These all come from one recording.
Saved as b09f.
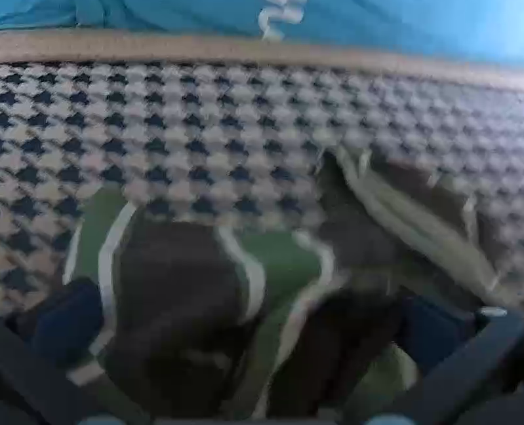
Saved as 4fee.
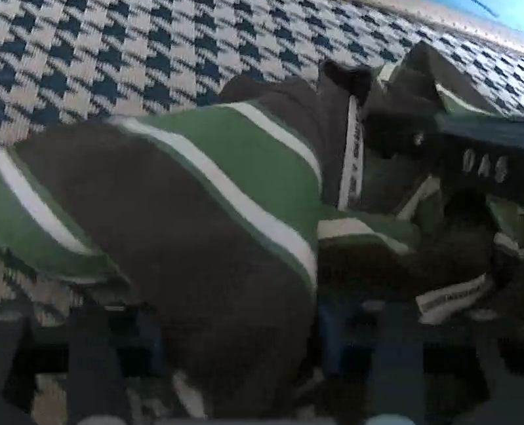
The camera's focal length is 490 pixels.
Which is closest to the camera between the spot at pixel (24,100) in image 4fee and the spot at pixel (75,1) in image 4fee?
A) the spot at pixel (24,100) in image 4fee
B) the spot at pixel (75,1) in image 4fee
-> A
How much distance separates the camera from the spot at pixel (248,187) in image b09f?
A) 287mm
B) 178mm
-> A
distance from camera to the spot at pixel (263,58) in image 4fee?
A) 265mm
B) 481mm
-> A
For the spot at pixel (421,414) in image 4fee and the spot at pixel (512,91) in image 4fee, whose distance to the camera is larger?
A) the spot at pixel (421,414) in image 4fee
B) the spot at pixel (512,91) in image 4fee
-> B
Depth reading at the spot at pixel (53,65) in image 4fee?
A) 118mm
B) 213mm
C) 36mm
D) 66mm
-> B
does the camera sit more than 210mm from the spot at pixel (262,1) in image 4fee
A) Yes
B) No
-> A
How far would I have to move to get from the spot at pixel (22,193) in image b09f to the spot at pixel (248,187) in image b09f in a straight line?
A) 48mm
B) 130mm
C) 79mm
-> B
